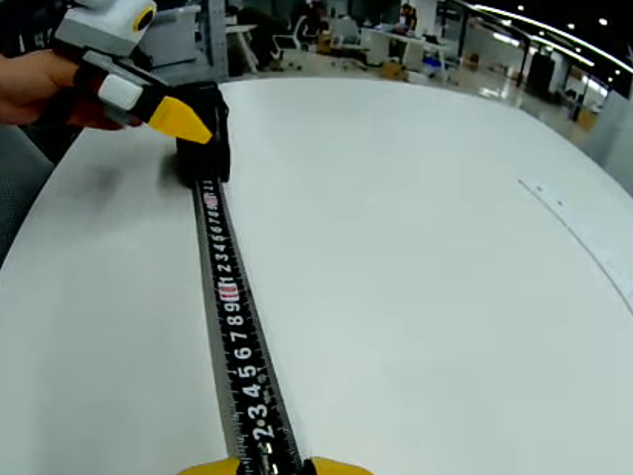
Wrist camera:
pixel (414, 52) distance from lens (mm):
4060
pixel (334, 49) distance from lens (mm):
4467
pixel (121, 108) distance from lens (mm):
180
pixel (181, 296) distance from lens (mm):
177
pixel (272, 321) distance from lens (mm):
170
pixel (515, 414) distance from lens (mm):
136
